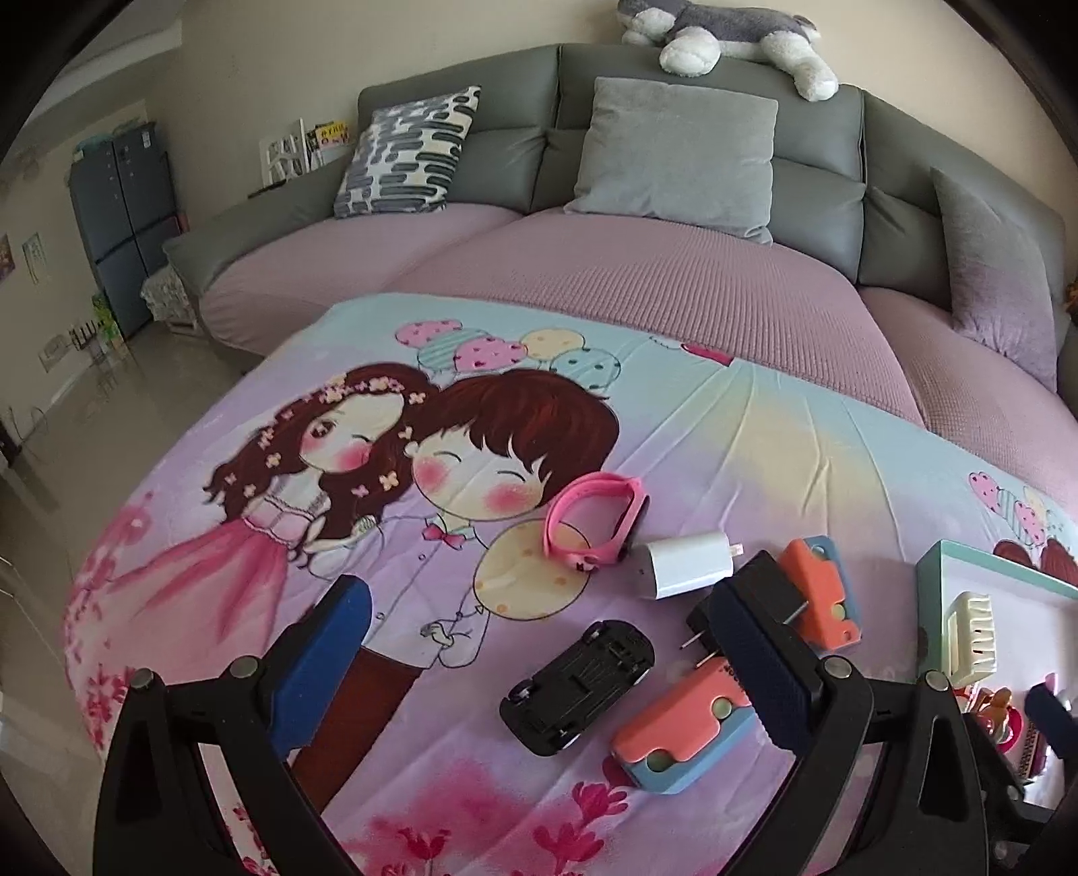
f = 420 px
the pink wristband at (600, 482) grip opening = 49 millimetres
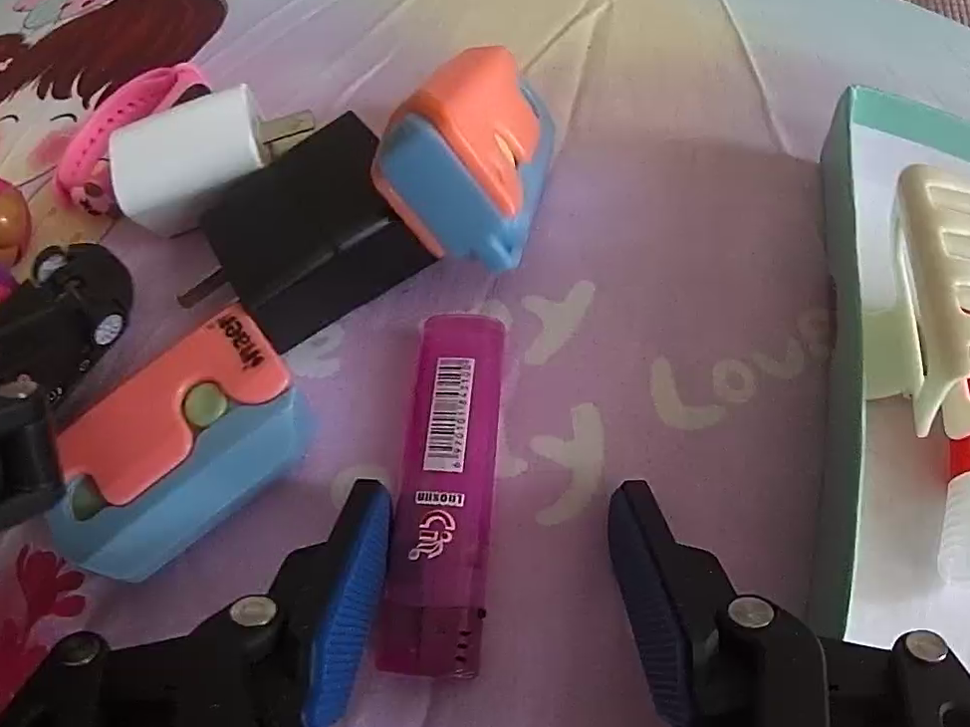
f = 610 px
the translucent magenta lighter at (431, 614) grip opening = 19 millimetres
